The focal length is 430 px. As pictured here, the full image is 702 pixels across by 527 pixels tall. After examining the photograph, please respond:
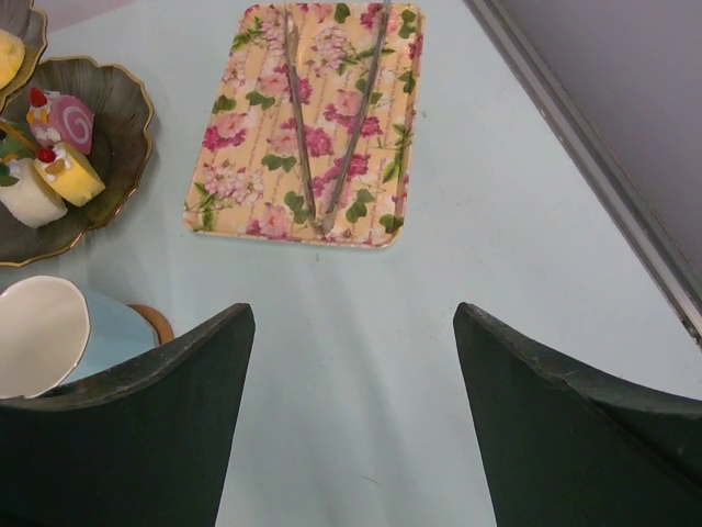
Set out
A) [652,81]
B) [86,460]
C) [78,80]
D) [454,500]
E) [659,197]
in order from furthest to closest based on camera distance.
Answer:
1. [78,80]
2. [659,197]
3. [652,81]
4. [454,500]
5. [86,460]

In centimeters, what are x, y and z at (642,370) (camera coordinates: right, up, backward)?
(22.6, -8.2, -33.6)

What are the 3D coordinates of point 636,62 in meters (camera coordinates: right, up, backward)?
(0.246, 0.179, -0.371)

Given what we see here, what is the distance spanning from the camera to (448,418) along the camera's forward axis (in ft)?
1.11

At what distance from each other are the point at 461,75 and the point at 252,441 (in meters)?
0.41

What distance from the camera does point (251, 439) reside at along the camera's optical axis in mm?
349

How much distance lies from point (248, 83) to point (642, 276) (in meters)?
0.43

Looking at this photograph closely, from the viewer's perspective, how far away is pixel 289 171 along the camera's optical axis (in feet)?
1.39

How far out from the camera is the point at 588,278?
0.36 m

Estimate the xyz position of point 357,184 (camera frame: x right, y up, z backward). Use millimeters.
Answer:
(1, 78, -412)

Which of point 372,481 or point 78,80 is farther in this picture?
point 78,80

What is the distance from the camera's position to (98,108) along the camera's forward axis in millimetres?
467

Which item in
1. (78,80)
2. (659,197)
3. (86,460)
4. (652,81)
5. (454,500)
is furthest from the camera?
(78,80)

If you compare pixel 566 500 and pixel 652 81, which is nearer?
pixel 566 500

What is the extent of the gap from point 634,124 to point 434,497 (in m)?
0.38

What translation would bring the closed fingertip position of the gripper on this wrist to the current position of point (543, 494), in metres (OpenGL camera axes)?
(0.037, -0.027, 0.067)

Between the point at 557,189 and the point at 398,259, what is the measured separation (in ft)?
0.53

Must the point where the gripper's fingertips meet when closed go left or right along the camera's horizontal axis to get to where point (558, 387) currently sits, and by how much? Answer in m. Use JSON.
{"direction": "right", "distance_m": 0.038}

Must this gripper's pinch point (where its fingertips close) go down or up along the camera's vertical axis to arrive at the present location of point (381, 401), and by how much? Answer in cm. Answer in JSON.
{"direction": "down", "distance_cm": 9.3}

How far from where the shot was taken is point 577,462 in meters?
0.07

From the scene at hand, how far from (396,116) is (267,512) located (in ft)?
1.23

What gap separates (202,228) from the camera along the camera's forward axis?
0.41 meters

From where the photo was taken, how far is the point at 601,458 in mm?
62

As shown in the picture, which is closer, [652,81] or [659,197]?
[652,81]

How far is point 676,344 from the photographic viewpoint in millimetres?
339

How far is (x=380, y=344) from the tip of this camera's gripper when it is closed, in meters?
0.22

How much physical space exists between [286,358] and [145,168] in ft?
0.84
